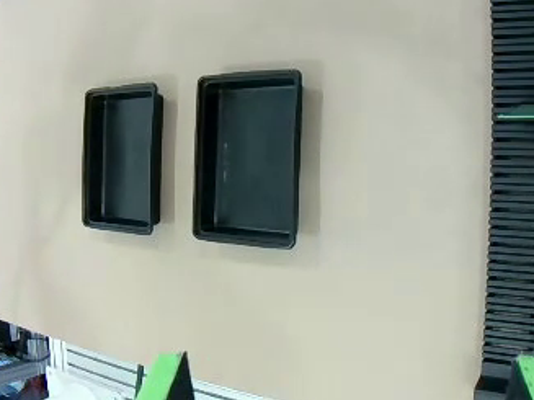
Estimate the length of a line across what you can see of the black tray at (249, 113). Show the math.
Actual size ≈ 18.9 cm
Opposite edges: (245, 243), (250, 72)
Size in pixels = √((250 − 245)² + (243 − 72)²) = 171 px
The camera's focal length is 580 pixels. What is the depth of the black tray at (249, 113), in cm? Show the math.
Distance from the camera = focal length × actual size ÷ size in pixels = 580 × 18.9 ÷ 171 = 64.1 cm
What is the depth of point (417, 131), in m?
0.572
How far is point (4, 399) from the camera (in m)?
2.322
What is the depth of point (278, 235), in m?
0.637
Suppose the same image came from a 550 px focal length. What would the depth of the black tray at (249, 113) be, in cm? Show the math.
Distance from the camera = focal length × actual size ÷ size in pixels = 550 × 18.9 ÷ 171 = 60.8 cm
